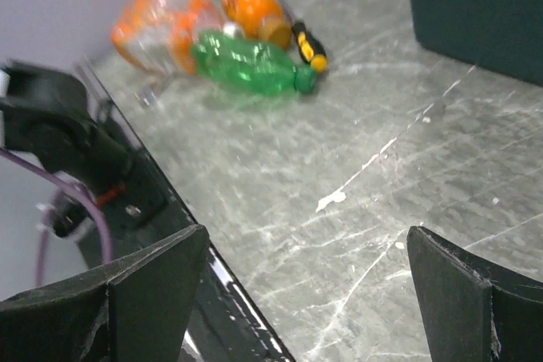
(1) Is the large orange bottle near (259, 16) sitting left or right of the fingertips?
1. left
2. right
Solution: 1
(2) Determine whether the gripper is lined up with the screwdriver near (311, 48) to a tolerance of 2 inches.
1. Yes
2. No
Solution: 2
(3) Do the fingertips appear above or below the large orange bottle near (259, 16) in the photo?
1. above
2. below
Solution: 2
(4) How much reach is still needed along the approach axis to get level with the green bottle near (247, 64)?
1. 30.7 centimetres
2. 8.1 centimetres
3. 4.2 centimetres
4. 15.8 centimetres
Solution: 1
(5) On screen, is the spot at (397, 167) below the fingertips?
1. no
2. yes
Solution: 1
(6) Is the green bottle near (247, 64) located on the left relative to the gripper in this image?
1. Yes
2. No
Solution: 1
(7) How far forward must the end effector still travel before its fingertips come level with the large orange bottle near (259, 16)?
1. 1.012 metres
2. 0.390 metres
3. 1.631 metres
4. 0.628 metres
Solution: 2
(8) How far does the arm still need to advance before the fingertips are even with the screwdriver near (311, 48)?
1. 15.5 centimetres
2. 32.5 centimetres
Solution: 2
